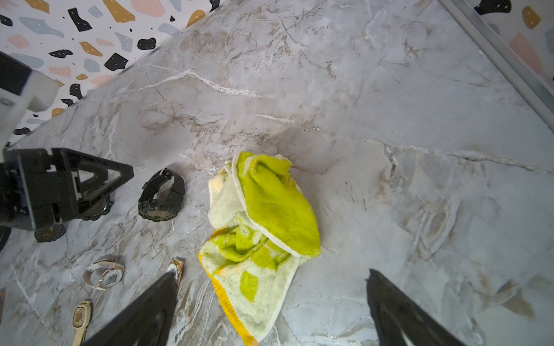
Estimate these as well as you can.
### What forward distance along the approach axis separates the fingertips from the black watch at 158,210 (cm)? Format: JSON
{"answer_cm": 17.9}

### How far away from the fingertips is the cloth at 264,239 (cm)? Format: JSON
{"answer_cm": 15.1}

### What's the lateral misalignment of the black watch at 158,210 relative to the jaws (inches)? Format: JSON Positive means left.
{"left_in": 7.0}

